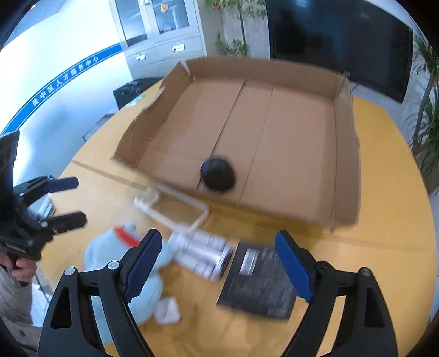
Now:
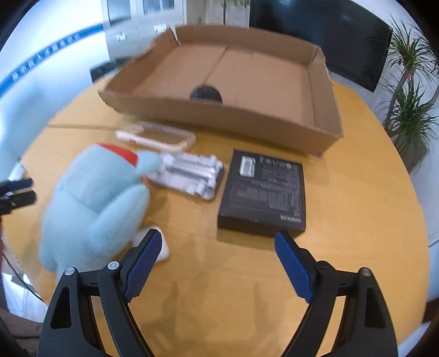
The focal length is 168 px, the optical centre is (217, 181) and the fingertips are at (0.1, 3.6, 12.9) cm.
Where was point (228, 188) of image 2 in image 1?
[228, 281]
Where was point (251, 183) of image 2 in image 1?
[249, 280]
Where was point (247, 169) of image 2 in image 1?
[248, 266]
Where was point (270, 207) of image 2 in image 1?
[260, 305]
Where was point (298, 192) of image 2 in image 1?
[290, 288]
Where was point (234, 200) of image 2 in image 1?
[230, 296]
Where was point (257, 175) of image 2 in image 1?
[256, 272]
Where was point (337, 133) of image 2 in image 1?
[351, 224]
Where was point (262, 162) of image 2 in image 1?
[263, 258]
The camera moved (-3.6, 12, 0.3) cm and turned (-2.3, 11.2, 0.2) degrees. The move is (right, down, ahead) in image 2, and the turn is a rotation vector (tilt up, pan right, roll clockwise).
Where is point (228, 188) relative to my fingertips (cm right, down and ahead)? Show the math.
In image 1: (228, 281)
Lens distortion: too large to triangulate
Depth ≈ 18.3 cm
Right of the camera = (x - centre x) · depth / focal length = (228 - 217) · 18.3 / 168 = 1.2 cm
Down from the camera = (y - centre y) · depth / focal length = (188 - 181) · 18.3 / 168 = 0.8 cm
Offset = (right, down, depth) - fingertips = (1.2, 0.8, 18.3) - (0.1, 3.6, 12.9) = (1.1, -2.8, 5.4) cm
Would the fingertips close on that exact spot? no
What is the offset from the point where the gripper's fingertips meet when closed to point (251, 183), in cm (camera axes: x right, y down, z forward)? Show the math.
In image 1: (249, 280)
Lens distortion: too large to triangulate
Depth ≈ 18.8 cm
Right of the camera = (x - centre x) · depth / focal length = (251 - 217) · 18.8 / 168 = 3.8 cm
Down from the camera = (y - centre y) · depth / focal length = (183 - 181) · 18.8 / 168 = 0.2 cm
Offset = (right, down, depth) - fingertips = (3.8, 0.2, 18.8) - (0.1, 3.6, 12.9) = (3.7, -3.4, 5.9) cm
Would the fingertips close on that exact spot? no
